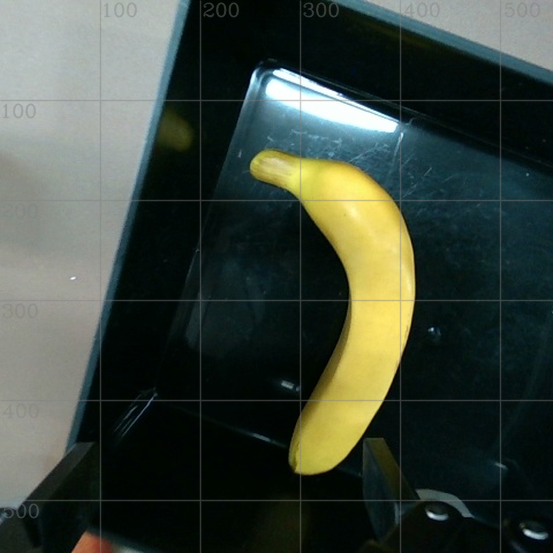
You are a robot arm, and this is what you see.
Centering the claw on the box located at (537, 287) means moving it 16.5 centimeters to the right and 5.1 centimeters up.
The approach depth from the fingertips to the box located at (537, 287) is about 9.1 centimeters.
